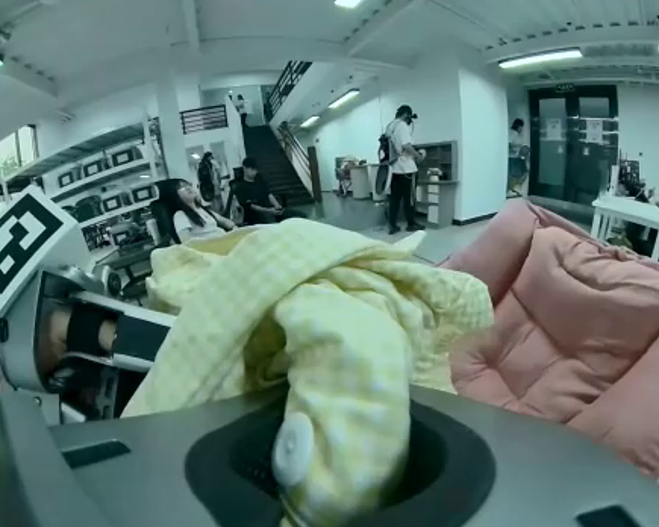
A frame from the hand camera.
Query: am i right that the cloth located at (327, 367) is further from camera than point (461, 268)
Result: no
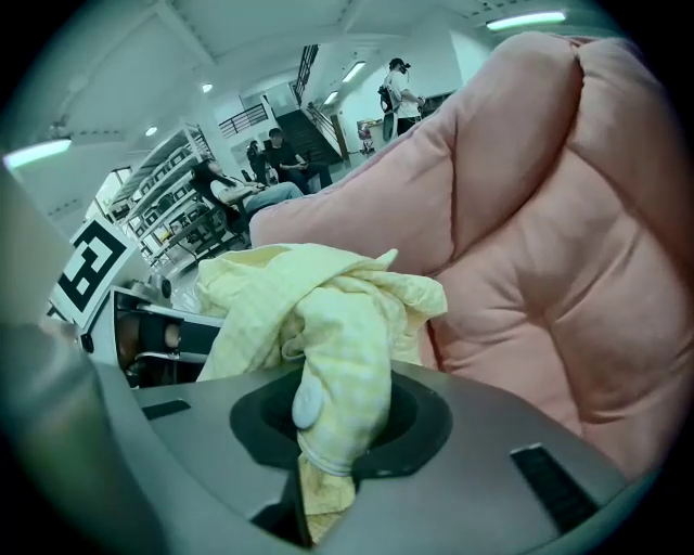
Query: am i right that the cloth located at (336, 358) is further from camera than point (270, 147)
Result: no
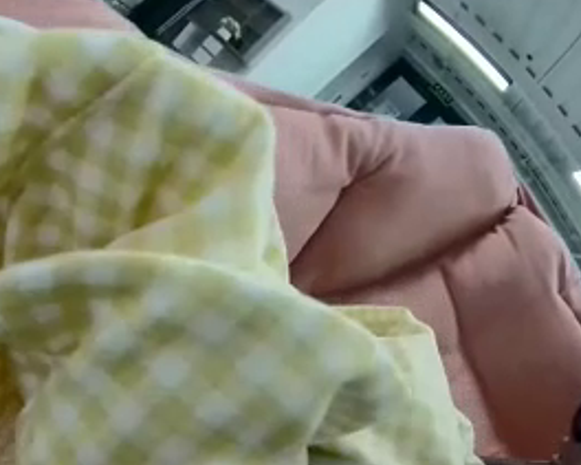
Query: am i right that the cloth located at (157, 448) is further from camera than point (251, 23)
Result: no
